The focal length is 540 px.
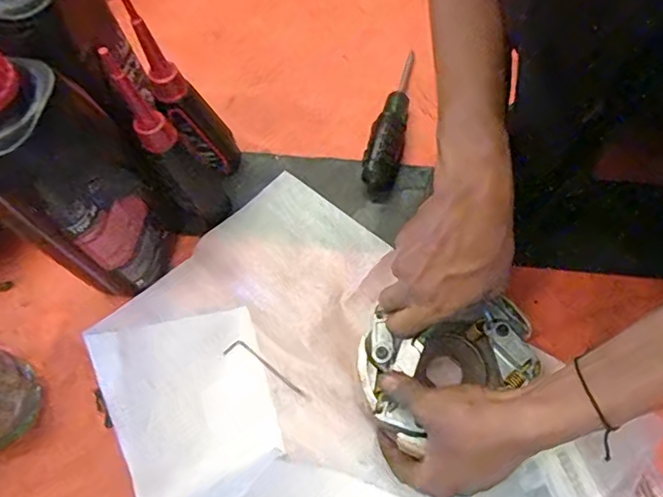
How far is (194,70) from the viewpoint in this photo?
0.602 m

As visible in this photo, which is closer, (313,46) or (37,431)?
(37,431)

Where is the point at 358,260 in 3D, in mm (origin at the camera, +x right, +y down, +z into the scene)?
(26, 11, 487)

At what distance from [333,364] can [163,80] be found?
10.50 inches

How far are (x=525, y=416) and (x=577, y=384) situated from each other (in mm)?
35

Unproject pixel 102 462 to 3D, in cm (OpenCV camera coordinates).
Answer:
(-18.1, 17.1, 44.7)

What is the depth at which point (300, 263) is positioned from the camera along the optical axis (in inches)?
19.49

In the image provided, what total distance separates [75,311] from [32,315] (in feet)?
0.125

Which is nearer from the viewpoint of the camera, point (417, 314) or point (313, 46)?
point (417, 314)

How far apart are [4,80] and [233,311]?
0.772 ft

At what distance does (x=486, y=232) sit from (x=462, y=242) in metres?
0.018

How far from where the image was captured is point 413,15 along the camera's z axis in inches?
23.52

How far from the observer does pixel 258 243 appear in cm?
50.8

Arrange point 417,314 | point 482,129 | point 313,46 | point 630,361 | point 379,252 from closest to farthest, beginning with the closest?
point 630,361 → point 482,129 → point 417,314 → point 379,252 → point 313,46

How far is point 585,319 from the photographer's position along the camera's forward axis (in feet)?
1.449

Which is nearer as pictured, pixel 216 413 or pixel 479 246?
pixel 479 246

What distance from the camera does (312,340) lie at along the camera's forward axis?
1.518 feet

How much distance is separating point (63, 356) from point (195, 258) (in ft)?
0.445

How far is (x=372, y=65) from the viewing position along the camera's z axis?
58.8 cm

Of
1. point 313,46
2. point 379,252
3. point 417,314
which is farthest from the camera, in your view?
point 313,46

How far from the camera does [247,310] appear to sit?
47.7cm

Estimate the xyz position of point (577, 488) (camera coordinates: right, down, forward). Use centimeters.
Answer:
(17.7, 17.4, 36.9)

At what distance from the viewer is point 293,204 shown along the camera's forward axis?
526 mm
